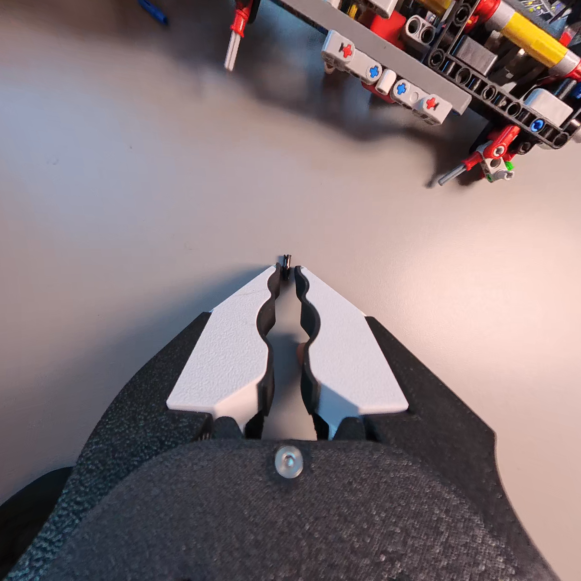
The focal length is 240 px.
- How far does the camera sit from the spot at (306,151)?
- about 16.1 centimeters
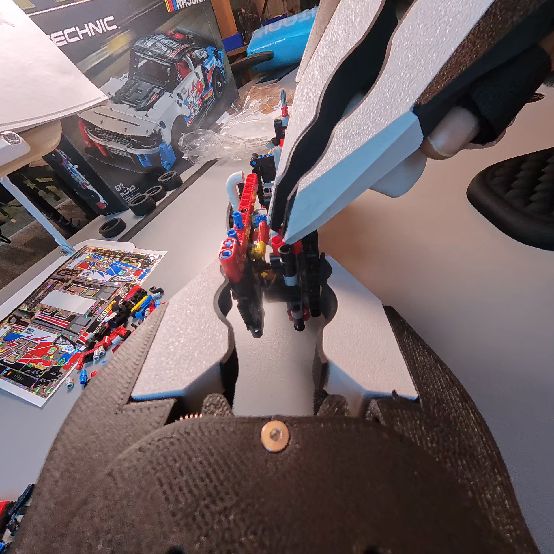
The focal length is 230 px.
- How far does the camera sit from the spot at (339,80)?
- about 9.5 centimeters
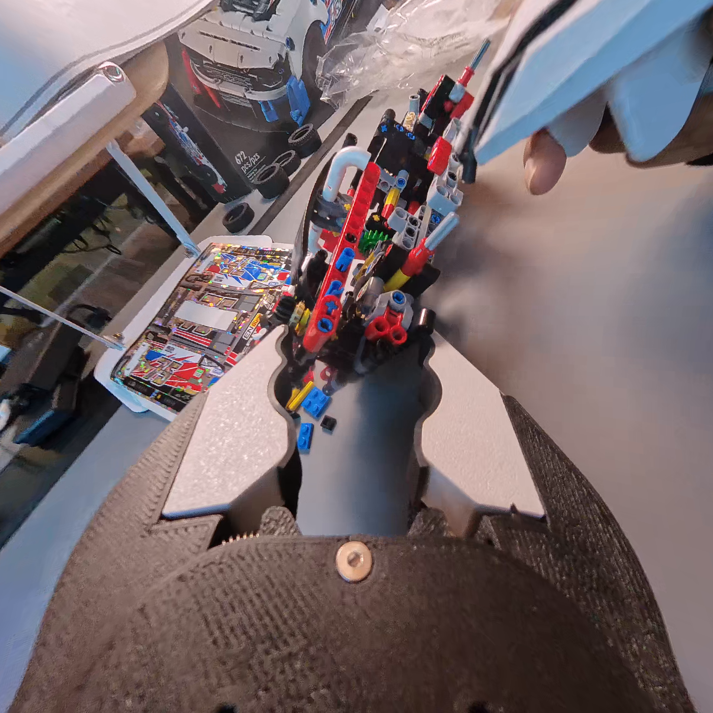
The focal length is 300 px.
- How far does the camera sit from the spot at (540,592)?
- about 4.7 centimeters
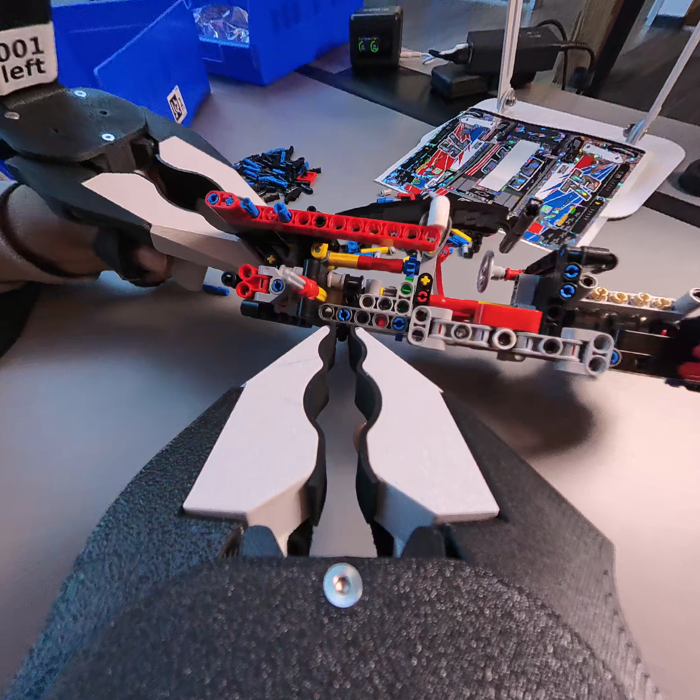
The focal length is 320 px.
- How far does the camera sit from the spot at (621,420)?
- about 18.8 centimeters
